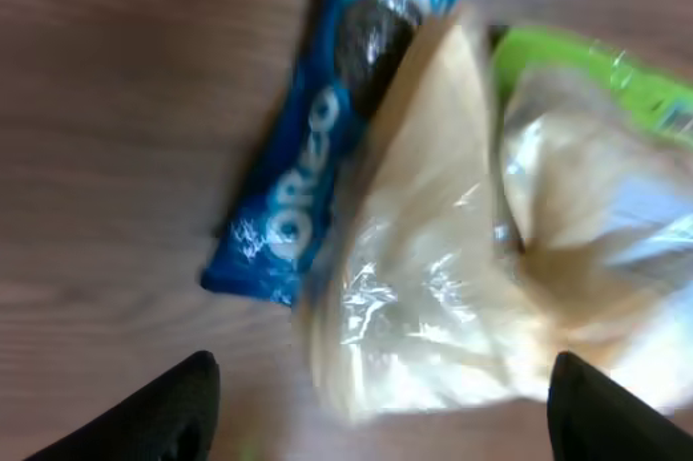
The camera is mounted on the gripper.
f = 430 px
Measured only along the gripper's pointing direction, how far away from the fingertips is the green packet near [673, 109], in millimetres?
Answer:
142 millimetres more.
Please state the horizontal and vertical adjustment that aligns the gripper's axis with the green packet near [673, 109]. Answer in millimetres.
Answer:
It's 145 millimetres to the right and 30 millimetres up in the gripper's frame.
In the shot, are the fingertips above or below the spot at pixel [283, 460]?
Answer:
The fingertips appear above the spot at pixel [283, 460] in the shot.
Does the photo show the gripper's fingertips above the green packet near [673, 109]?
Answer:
No.
